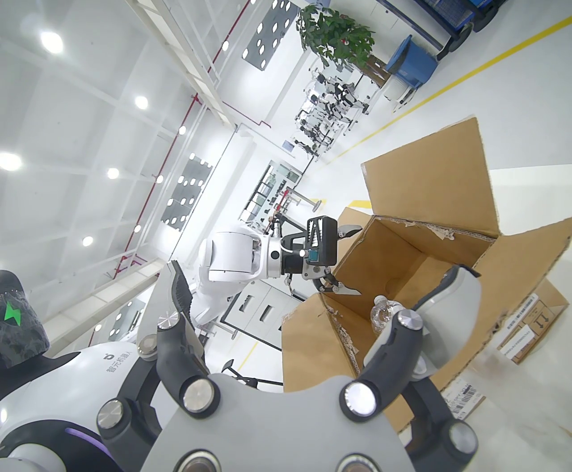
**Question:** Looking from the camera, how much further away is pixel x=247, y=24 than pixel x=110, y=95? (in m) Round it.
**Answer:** About 1.2 m

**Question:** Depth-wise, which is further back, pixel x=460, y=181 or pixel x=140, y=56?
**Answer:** Pixel x=140, y=56

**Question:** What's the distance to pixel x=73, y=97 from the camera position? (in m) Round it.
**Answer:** About 2.6 m

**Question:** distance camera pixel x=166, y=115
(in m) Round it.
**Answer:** About 4.3 m

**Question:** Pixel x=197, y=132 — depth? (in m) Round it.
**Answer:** About 5.2 m

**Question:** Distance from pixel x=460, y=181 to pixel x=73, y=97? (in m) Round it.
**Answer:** About 4.2 m

